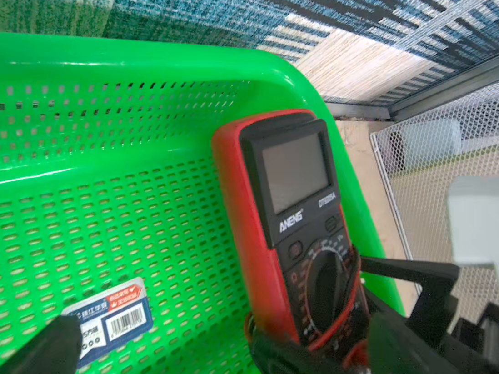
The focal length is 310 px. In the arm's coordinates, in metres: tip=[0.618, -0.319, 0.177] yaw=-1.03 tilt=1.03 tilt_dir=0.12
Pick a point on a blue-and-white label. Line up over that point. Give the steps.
Blue-and-white label: at (114, 315)
Going straight down, the gripper lands at: (109, 319)
Error right in the picture ≈ 0.002 m
Error up in the picture ≈ 0.002 m
Picture right, in the arm's axes = (cos(yaw), sin(yaw)) = (cos(-1.03), sin(-1.03)) = (0.515, -0.857)
Picture up, in the arm's axes = (-sin(yaw), cos(yaw)) = (0.857, 0.515)
Move = error right * picture right + error up * picture up = 0.002 * (0.515, -0.857) + 0.002 * (0.857, 0.515) = (0.003, -0.001) m
Goal = tip + move = (0.618, -0.319) + (0.003, -0.001) = (0.621, -0.320) m
Length of the move = sqrt(0.003^2 + (-0.001)^2) = 0.003 m
Lined up already (within 0.02 m)? 0.003 < 0.02, so yes
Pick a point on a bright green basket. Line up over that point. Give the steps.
Bright green basket: at (11, 173)
Going straight down, the gripper lands at: (109, 319)
Error right in the picture ≈ -0.073 m
Error up in the picture ≈ 0.079 m
Picture right, in the arm's axes = (cos(yaw), sin(yaw)) = (cos(-1.03), sin(-1.03)) = (0.515, -0.857)
Picture up, in the arm's axes = (-sin(yaw), cos(yaw)) = (0.857, 0.515)
Move = error right * picture right + error up * picture up = -0.073 * (0.515, -0.857) + 0.079 * (0.857, 0.515) = (0.030, 0.103) m
Goal = tip + move = (0.618, -0.319) + (0.030, 0.103) = (0.648, -0.216) m
Length of the move = sqrt(0.030^2 + 0.103^2) = 0.107 m
Lined up already (within 0.02 m)? 0.107 >= 0.02, so no
